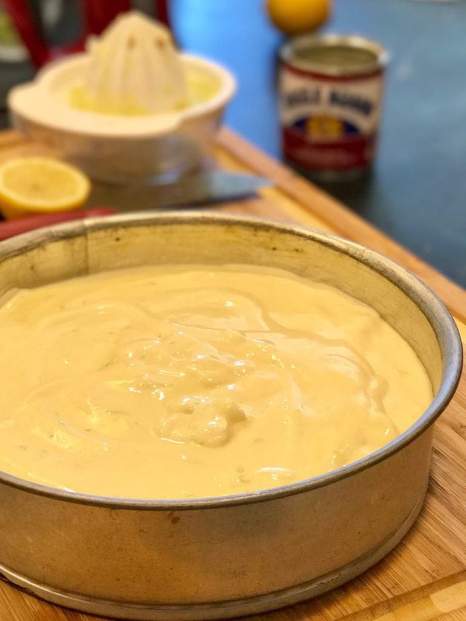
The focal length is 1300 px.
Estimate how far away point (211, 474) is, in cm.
57.5
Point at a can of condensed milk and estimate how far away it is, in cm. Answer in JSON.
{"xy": [331, 104], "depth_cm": 85.7}
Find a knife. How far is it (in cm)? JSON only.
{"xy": [177, 191], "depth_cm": 83.1}
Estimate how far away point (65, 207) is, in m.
0.77
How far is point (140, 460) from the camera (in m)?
0.58
